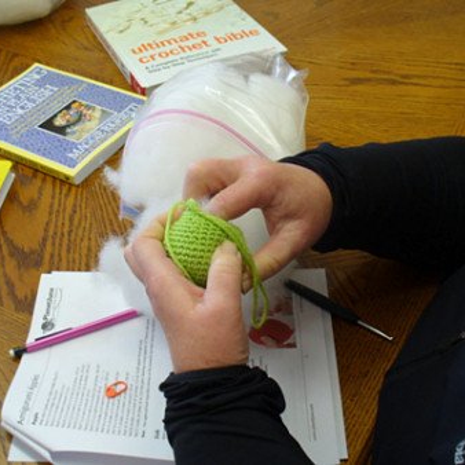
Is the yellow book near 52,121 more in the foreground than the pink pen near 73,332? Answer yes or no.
No.

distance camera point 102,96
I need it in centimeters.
It's roughly 95.4 cm from the lens.

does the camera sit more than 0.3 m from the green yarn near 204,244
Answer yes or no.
Yes.

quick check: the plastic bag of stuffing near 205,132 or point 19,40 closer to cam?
That would be the plastic bag of stuffing near 205,132.

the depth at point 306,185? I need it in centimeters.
The depth is 71.5 cm.

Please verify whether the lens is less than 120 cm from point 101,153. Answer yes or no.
Yes.

